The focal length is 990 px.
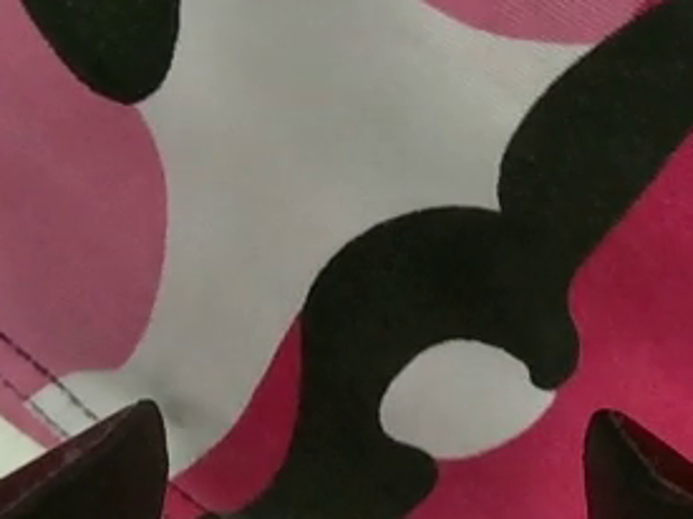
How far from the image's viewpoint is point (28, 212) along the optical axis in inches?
6.20

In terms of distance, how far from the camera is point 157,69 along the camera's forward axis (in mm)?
140

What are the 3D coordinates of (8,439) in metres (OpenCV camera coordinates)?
(-0.065, 0.035, 0.194)

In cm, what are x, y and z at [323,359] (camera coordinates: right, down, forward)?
(-0.4, 1.7, 16.6)

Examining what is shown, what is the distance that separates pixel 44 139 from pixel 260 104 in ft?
0.11

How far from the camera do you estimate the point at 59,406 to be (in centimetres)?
17.7

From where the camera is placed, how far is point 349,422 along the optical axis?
0.568 ft

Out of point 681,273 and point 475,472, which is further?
point 475,472

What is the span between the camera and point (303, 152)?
145mm

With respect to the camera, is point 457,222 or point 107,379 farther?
point 107,379

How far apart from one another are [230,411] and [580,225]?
0.07 m

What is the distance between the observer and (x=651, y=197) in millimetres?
142

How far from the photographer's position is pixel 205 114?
144mm

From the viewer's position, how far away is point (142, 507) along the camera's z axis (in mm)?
137

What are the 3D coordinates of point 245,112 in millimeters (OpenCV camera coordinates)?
(-14, -21, 143)

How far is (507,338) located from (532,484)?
3.4cm

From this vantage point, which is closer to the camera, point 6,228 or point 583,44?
point 583,44

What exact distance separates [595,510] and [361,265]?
51 mm

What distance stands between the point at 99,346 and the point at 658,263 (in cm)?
9.4

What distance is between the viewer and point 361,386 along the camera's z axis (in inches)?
6.62

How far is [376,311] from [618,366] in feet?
0.13
